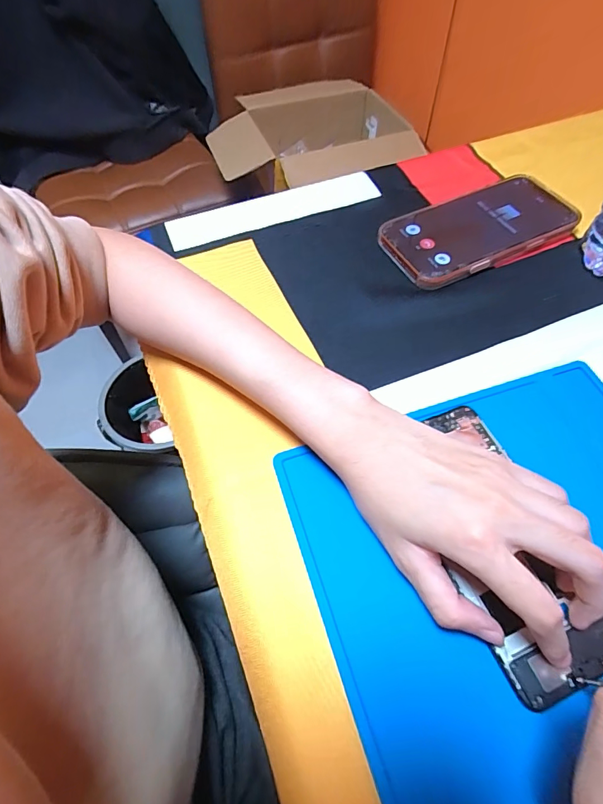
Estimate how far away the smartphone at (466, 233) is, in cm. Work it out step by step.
Opposite edges: (392, 262), (561, 200)
Actual size across the line of sight ≈ 15.6 cm
Size in the image = sqrt((561 - 392)^2 + (262 - 200)^2) = 180 px
Focal length ≈ 430 px
Depth = focal length * actual size / size in the image = 430 * 15.6 / 180 = 37.3 cm
